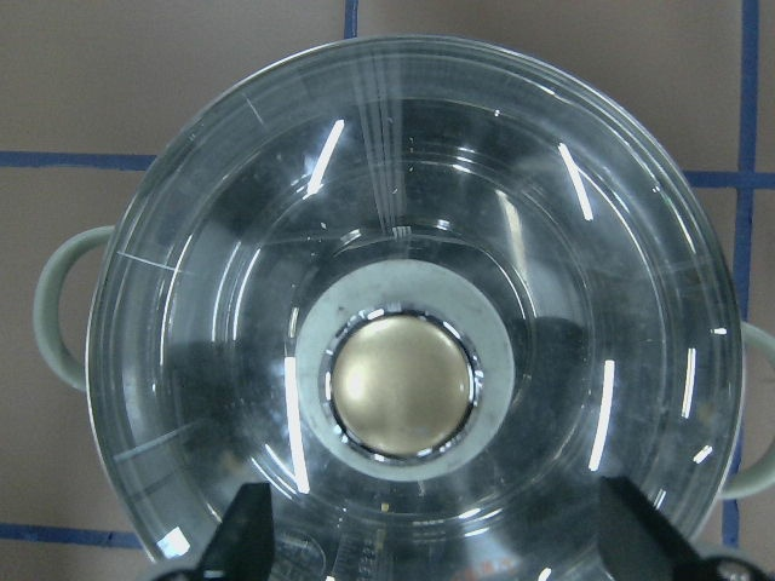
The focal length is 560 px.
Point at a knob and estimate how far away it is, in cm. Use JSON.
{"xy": [402, 385], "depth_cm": 14.2}
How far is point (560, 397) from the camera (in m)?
0.271
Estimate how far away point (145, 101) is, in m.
0.353
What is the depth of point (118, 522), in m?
0.351
